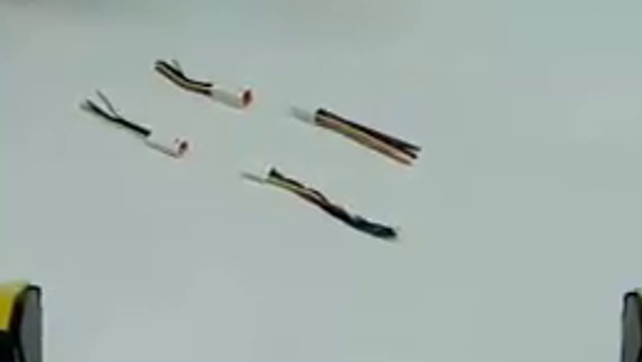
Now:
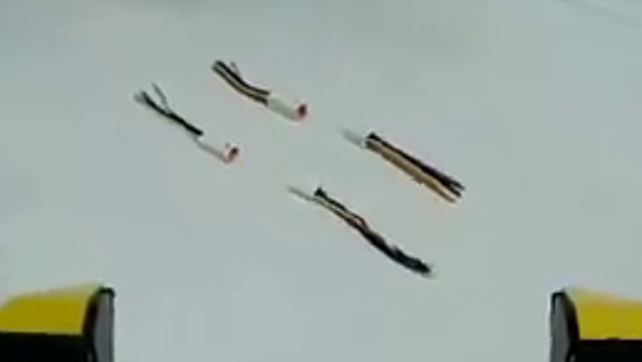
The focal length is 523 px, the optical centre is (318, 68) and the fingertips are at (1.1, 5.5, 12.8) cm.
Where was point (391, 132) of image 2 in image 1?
[338, 107]
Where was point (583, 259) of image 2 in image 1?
[552, 205]
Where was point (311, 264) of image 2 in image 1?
[272, 244]
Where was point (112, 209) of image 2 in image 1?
[67, 218]
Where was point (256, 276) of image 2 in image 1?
[218, 264]
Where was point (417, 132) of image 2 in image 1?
[365, 103]
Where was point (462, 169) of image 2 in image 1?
[414, 134]
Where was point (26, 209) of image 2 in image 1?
out of view
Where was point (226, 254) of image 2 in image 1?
[185, 246]
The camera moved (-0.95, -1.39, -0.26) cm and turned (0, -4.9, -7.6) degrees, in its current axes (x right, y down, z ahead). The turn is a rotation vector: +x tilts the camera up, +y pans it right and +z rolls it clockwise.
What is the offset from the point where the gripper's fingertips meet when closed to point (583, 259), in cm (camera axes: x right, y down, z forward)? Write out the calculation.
In image 1: (552, 205)
Lens distortion: too large to triangulate
Estimated depth ≈ 24.7 cm
Right of the camera ≈ 14.6 cm
Down from the camera ≈ 10.5 cm
From the fingertips = (right, down, depth) − fingertips = (14.6, 10.5, 24.7) − (1.1, 5.5, 12.8) = (13.5, 5.0, 11.9) cm
Is that point where the fingertips would close? no
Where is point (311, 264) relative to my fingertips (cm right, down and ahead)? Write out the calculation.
In image 1: (272, 244)
Lens distortion: too large to triangulate
Estimated depth ≈ 25.2 cm
Right of the camera ≈ -0.4 cm
Down from the camera ≈ 9.9 cm
From the fingertips = (right, down, depth) − fingertips = (-0.4, 9.9, 25.2) − (1.1, 5.5, 12.8) = (-1.5, 4.4, 12.4) cm
Is that point where the fingertips would close? no
